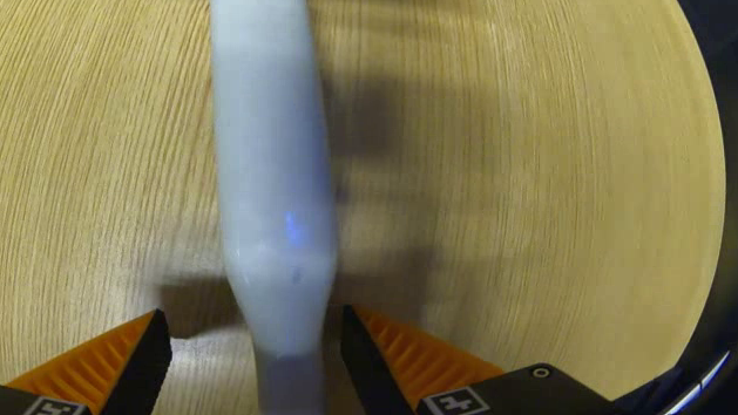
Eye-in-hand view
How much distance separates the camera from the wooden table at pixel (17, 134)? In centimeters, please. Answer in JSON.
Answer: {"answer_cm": 13.2}
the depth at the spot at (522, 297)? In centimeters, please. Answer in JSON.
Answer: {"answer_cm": 20.2}
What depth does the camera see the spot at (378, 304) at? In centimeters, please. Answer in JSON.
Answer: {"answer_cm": 17.8}
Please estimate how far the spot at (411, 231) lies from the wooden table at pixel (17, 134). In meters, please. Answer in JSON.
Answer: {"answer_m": 0.221}
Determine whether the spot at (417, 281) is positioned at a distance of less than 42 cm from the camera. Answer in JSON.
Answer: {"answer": true}
